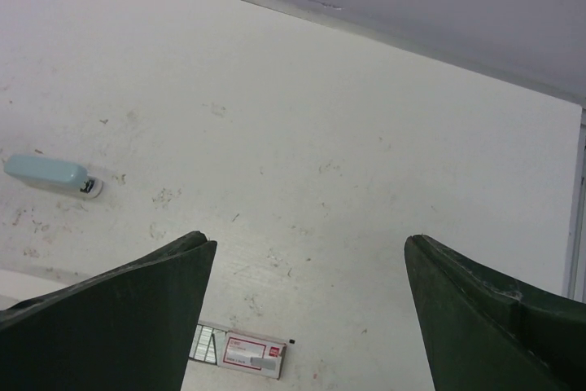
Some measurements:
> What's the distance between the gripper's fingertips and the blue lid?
Estimated at 0.434 metres.
